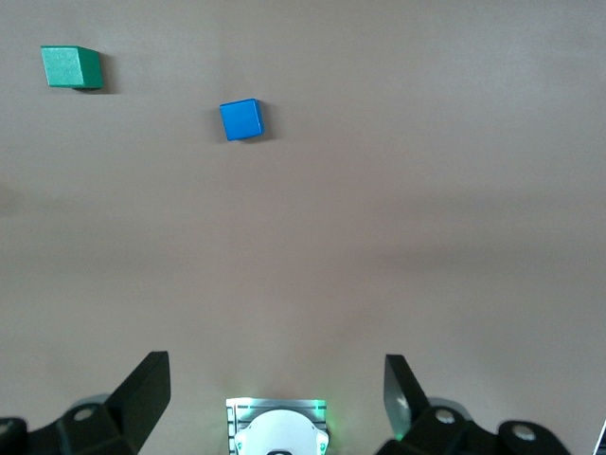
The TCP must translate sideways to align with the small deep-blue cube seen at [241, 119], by 7 centimeters left.
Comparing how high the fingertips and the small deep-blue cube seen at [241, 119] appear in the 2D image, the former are lower.
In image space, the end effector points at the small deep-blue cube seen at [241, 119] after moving up.
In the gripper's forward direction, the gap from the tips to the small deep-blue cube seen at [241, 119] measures 36 centimeters.
